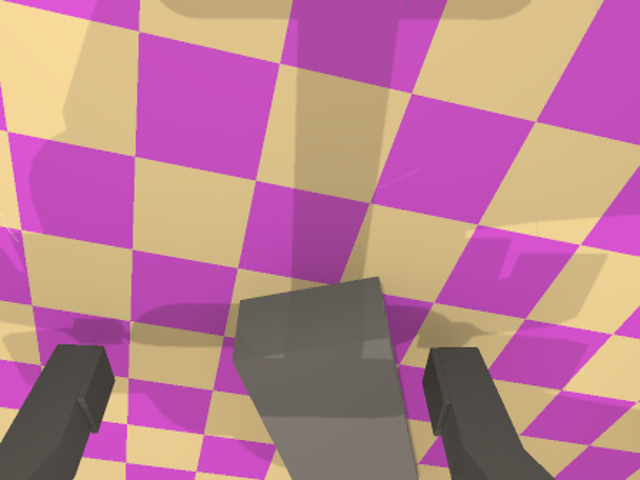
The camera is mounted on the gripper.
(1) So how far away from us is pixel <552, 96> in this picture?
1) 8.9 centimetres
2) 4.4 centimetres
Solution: 1
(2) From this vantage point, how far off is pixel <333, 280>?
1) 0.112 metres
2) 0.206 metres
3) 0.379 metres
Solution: 1
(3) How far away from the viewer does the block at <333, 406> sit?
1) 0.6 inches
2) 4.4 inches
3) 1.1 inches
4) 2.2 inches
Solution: 2
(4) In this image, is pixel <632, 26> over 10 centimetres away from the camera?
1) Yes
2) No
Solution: 2
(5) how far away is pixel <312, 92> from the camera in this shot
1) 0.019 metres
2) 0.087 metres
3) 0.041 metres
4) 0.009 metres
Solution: 2
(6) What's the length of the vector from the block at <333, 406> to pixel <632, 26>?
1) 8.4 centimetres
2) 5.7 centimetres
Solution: 1
